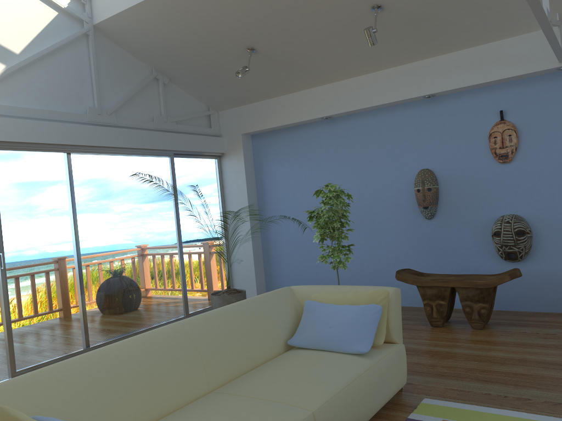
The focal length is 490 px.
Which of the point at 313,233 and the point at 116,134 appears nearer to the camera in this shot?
the point at 116,134

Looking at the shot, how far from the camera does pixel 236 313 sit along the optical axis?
2.88m

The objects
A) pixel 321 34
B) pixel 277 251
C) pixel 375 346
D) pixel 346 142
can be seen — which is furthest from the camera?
pixel 277 251

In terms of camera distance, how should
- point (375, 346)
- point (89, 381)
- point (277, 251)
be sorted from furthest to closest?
1. point (277, 251)
2. point (375, 346)
3. point (89, 381)

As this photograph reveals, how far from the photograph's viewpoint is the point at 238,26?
15.4ft

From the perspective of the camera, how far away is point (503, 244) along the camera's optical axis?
458 cm

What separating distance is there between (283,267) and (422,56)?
300 centimetres

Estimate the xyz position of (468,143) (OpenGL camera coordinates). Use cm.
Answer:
(188, 67, -486)

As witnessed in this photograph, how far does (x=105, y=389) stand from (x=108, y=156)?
135 inches

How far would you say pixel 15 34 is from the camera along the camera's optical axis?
14.3 ft

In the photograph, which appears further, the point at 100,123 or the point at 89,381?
the point at 100,123

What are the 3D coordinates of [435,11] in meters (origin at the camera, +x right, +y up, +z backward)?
(1.33, 1.72, -4.20)

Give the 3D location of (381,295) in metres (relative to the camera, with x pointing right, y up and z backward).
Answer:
(0.60, -0.52, -2.94)

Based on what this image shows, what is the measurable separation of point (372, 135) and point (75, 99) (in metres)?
3.13

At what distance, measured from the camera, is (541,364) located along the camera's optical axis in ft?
10.7

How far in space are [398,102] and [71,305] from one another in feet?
12.6

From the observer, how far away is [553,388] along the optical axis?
9.44ft

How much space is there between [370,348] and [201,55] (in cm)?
377

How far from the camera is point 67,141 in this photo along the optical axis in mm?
4582

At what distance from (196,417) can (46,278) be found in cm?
290

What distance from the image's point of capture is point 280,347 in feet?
9.81

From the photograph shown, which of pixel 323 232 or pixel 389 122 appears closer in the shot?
pixel 323 232

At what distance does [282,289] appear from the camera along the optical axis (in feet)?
11.2
